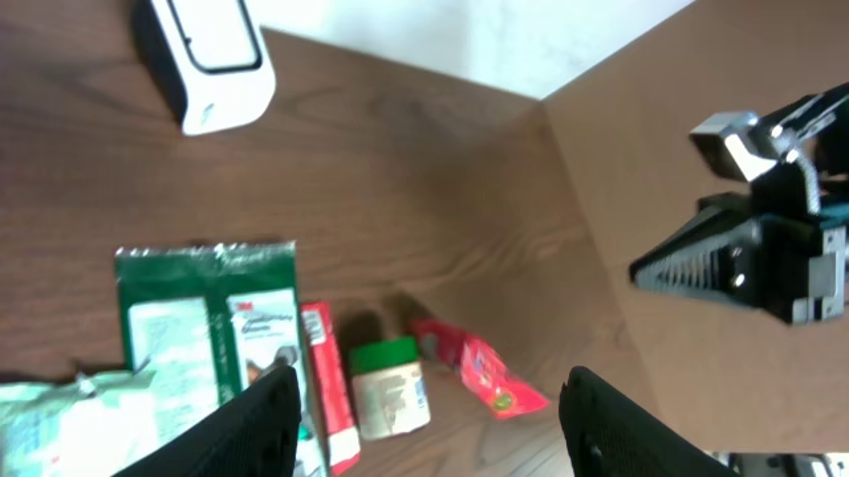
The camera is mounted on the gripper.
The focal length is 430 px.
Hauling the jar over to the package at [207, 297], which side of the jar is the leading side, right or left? left
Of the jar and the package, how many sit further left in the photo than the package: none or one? none
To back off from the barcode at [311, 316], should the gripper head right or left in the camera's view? right
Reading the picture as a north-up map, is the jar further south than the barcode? yes
